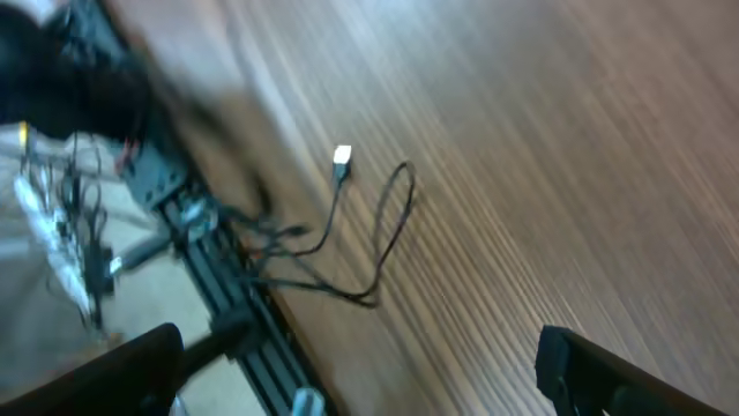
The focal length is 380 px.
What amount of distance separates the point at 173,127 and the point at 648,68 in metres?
0.430

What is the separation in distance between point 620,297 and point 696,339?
2.34 inches

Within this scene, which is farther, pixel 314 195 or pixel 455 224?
pixel 314 195

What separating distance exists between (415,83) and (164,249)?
0.293m

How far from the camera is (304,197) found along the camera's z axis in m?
0.359

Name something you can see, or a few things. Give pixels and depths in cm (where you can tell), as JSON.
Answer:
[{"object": "cables", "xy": [390, 236]}, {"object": "pale plug", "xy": [342, 156], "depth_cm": 34.7}]

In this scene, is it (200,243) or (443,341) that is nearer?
(443,341)

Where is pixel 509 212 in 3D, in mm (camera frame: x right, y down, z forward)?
(121, 4, 314)

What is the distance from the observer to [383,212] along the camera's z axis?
0.341 meters

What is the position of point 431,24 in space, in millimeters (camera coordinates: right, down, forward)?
(57, -158, 323)

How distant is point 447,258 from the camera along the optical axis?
12.92 inches

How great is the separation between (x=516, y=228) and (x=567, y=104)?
0.353 feet

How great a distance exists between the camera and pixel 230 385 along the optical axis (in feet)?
1.256

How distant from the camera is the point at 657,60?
0.284 meters

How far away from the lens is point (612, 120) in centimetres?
29.3

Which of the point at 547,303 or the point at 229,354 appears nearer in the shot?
the point at 547,303

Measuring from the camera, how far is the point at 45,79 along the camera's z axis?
0.271 meters

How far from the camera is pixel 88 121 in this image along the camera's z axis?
31.4cm
